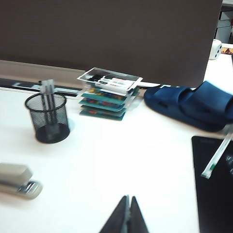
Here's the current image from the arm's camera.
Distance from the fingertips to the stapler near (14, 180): 39 centimeters.
